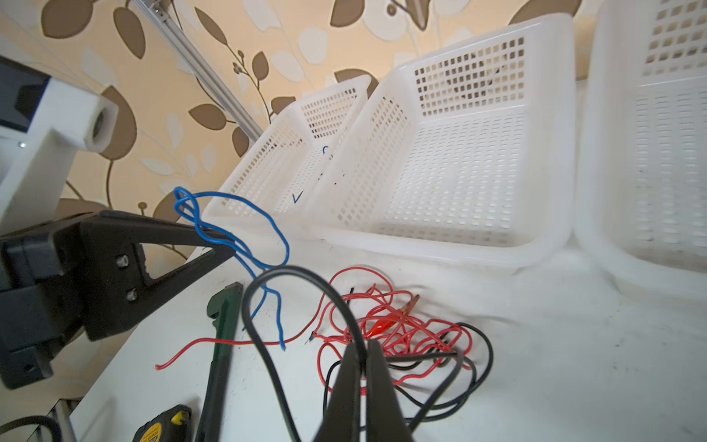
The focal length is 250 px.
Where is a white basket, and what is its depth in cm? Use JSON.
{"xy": [447, 181], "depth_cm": 36.5}
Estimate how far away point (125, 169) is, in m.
0.57
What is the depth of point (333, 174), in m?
0.34
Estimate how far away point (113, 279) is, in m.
0.14
